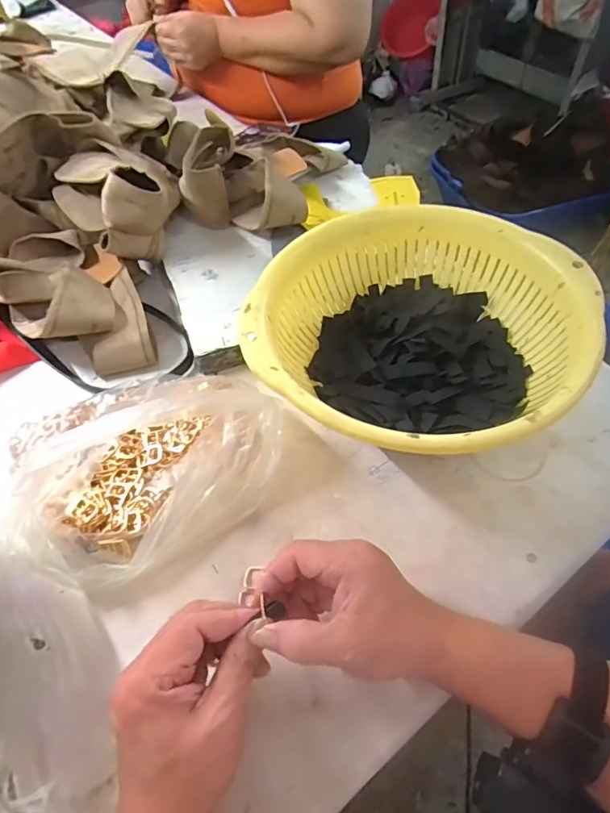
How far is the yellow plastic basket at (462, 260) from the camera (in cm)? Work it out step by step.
Edge pixels: (238, 330), (606, 330)
Actual size: about 32.4 cm
Size in the image = 606 - 238 = 368 px
Focal length: about 490 px
Distance from the camera = focal length * actual size / size in the image = 490 * 32.4 / 368 = 43.1 cm
